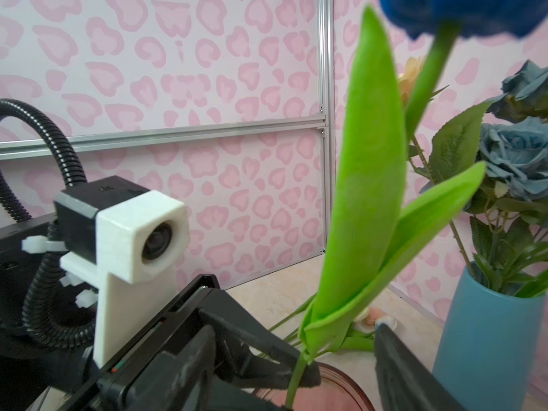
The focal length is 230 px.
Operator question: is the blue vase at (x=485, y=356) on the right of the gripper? Yes.
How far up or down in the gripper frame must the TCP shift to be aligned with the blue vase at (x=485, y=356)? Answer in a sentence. In the end effector frame, the vertical misalignment between the approach axis and the blue vase at (x=485, y=356) is 0.17m down.
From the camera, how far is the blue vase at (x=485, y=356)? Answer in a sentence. The distance from the camera to the blue vase at (x=485, y=356) comes out to 0.26m.
